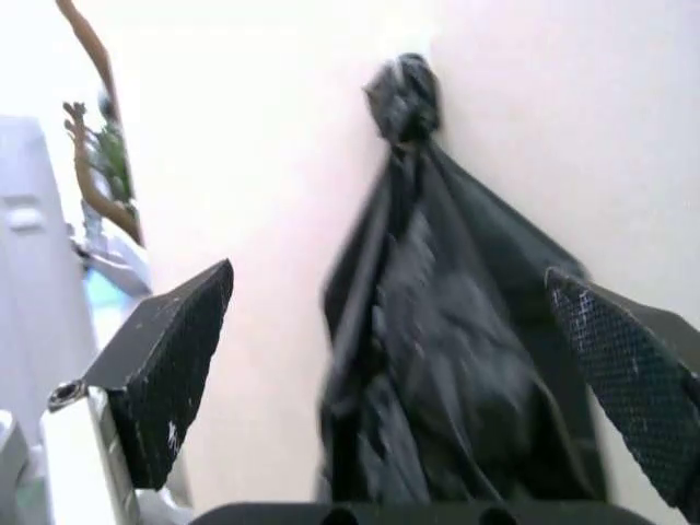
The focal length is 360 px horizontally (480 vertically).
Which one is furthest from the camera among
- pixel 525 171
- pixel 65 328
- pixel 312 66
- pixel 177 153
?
pixel 65 328

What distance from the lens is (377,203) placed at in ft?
1.297

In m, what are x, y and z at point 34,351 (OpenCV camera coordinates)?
(-0.921, 0.193, 1.035)

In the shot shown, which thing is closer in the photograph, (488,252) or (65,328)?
(488,252)

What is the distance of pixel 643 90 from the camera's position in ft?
0.976

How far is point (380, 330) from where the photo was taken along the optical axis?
0.398 m

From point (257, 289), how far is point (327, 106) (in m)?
0.228

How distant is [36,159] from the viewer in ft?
3.387

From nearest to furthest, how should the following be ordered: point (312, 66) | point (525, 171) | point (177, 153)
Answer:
point (525, 171)
point (312, 66)
point (177, 153)

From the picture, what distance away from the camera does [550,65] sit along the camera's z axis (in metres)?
0.326

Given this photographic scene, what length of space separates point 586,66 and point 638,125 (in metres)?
0.058

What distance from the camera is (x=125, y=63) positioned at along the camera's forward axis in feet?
1.938

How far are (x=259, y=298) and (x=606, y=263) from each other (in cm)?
42.9

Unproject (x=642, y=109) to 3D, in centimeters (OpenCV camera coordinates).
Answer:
(25.5, -10.0, 30.0)

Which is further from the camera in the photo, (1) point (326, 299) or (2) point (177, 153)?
(2) point (177, 153)

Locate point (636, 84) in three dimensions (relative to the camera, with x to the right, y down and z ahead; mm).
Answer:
(249, -116, 299)

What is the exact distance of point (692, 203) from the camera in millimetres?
293

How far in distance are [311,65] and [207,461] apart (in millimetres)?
552

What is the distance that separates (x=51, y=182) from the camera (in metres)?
1.066

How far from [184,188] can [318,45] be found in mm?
291

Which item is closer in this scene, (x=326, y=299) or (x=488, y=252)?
(x=488, y=252)

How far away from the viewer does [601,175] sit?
320 mm

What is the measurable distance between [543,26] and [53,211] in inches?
51.69
